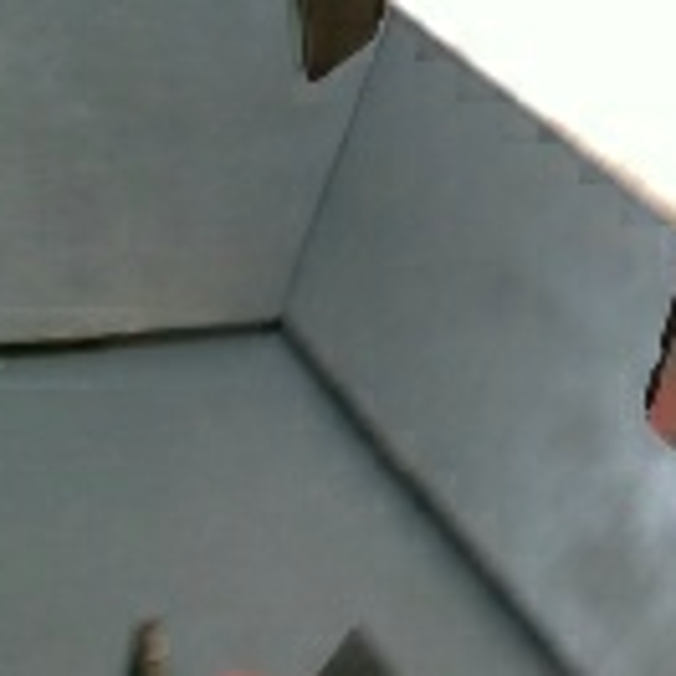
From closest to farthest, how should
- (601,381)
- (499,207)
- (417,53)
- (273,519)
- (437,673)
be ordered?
(437,673) < (273,519) < (601,381) < (499,207) < (417,53)

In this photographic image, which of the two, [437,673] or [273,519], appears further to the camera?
[273,519]

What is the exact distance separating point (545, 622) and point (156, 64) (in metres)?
0.322

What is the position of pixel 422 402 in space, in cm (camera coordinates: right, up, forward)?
(5.0, -2.8, 46.8)

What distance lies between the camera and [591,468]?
1.382ft

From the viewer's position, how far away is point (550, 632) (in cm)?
39.1

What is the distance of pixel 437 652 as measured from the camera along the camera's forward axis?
0.373 meters

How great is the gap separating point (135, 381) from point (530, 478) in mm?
215

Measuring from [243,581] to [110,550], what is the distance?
0.057 metres

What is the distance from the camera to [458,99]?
56.0 cm

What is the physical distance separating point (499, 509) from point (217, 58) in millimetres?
271

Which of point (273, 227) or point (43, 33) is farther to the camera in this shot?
point (273, 227)

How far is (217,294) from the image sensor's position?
19.53 inches

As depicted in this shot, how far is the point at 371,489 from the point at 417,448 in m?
0.032

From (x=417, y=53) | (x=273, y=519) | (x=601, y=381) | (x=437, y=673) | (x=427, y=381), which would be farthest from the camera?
(x=417, y=53)

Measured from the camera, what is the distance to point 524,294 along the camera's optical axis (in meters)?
0.480

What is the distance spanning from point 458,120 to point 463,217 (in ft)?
0.214

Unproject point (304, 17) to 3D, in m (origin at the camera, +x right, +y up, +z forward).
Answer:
(-0.006, 0.045, 0.152)

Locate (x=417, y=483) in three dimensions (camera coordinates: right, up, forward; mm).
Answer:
(45, -62, 449)

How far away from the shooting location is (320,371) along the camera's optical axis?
50.8 cm

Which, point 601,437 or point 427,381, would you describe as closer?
point 601,437

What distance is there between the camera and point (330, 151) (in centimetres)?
57.0

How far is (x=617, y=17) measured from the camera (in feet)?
1.916
